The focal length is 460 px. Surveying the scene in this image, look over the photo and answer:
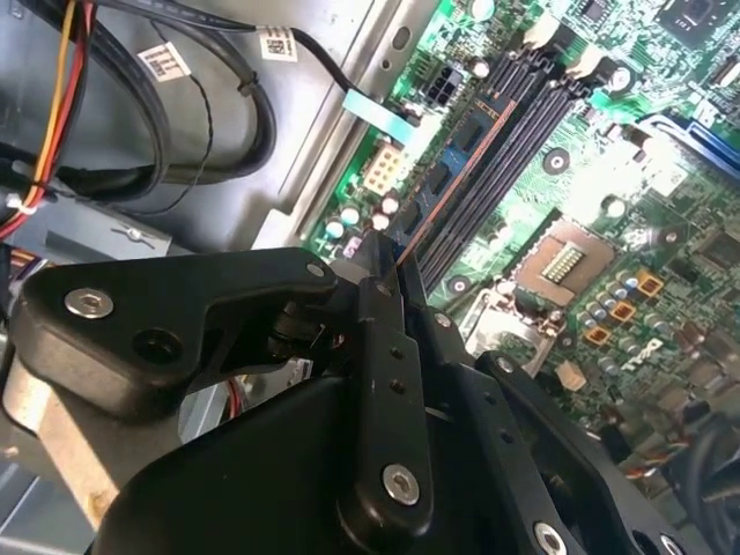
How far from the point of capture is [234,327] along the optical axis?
94 millimetres

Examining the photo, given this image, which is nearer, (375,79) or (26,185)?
(26,185)

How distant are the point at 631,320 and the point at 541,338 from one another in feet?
0.168

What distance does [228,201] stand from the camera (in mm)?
225

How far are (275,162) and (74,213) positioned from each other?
87mm

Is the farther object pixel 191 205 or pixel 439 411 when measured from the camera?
pixel 191 205

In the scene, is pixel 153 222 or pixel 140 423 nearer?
pixel 140 423

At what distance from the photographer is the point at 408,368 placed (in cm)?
8.9

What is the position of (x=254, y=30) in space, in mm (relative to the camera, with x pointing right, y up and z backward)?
(-43, 92, -170)

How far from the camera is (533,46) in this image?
16.5 centimetres

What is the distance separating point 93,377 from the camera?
0.063 metres

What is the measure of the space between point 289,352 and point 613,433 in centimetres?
25.6

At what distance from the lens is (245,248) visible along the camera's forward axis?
9.54 inches

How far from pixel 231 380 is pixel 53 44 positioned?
16.4 cm

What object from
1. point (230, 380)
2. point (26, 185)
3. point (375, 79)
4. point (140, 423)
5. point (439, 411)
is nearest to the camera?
point (140, 423)

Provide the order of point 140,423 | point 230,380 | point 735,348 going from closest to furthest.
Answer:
point 140,423 → point 230,380 → point 735,348

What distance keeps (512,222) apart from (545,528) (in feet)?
0.562

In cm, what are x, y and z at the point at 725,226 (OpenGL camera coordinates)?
(17.3, 2.5, -22.0)

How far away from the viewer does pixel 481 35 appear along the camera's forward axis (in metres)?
0.176

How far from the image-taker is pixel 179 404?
0.070 metres

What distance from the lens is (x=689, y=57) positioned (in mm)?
181

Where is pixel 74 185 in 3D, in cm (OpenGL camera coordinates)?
(-12.3, 3.8, -18.9)
